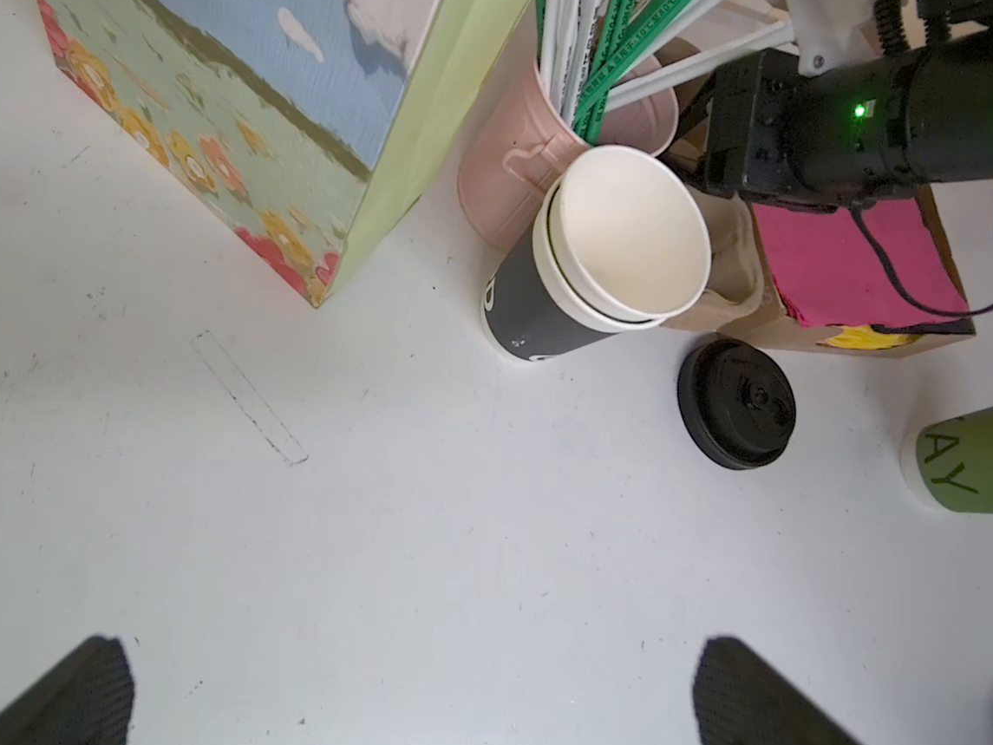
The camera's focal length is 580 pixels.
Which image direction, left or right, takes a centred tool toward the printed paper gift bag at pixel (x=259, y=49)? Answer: left
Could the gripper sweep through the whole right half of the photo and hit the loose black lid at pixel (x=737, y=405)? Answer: yes
